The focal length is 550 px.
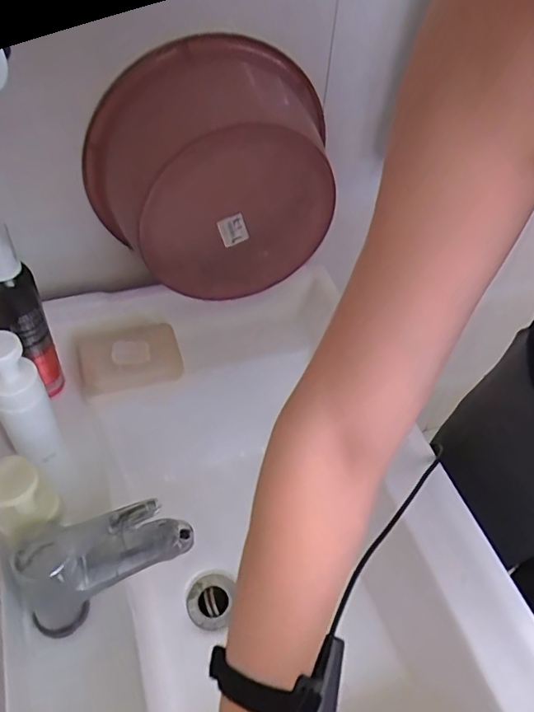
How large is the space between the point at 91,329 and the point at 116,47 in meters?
0.312

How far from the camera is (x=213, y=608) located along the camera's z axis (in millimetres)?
645

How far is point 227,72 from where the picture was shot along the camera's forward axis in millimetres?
614

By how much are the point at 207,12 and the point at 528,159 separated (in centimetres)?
44.6

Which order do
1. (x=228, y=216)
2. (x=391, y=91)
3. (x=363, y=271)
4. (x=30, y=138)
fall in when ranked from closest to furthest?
1. (x=363, y=271)
2. (x=30, y=138)
3. (x=228, y=216)
4. (x=391, y=91)

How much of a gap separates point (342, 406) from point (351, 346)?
0.037m

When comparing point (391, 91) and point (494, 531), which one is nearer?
point (494, 531)

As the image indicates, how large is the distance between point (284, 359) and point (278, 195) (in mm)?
211

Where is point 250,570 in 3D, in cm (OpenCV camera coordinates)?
(-1.1, 14.4, 37.2)

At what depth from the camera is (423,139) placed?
0.271m

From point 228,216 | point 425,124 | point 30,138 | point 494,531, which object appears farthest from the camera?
point 228,216

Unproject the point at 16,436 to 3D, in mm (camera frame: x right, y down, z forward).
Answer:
(-249, 80, 550)

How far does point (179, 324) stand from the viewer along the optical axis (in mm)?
711

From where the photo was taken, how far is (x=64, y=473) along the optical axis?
0.624 meters

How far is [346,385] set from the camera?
1.090 ft

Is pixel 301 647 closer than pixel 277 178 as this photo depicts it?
Yes

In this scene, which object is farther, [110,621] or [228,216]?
[228,216]

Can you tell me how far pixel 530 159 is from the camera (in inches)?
10.21

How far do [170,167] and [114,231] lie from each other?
0.229 m

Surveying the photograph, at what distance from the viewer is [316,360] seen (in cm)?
36.5

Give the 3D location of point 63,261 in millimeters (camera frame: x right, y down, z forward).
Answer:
(-317, -147, 859)

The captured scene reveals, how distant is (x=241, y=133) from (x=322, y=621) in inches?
19.42

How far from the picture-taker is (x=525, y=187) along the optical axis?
27.4 cm
